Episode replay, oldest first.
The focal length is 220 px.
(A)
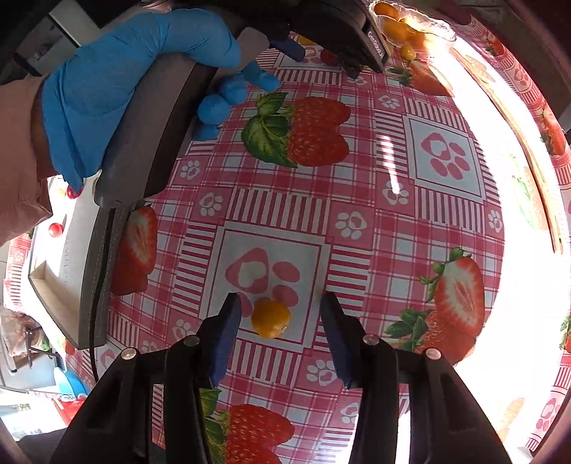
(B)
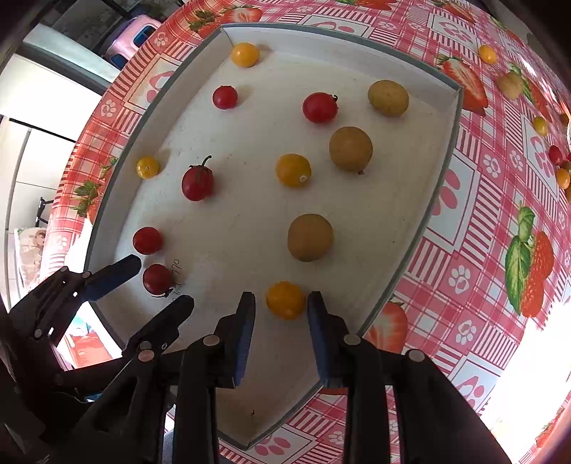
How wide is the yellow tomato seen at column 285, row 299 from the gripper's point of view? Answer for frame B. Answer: about 2.2 cm
